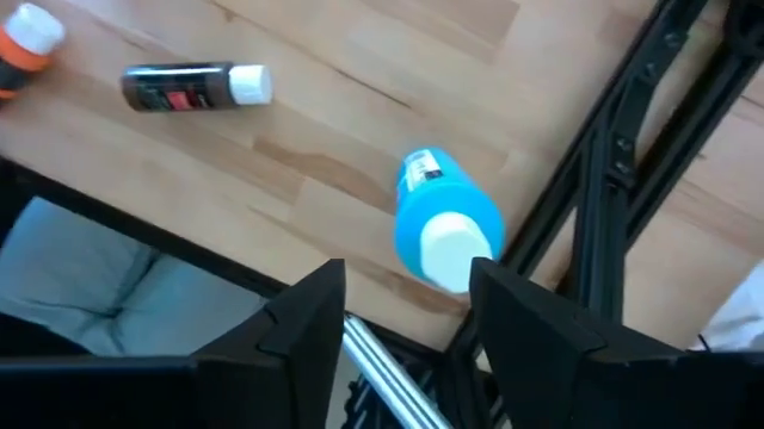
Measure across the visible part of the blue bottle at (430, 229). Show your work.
Physical size ≈ 4.8 cm
Opposite edges: (401, 259), (475, 185)
Size in the image = √((475 − 401)² + (259 − 185)²) = 105 px
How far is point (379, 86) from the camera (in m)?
0.288
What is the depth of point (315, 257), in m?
0.333
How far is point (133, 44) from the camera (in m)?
0.289
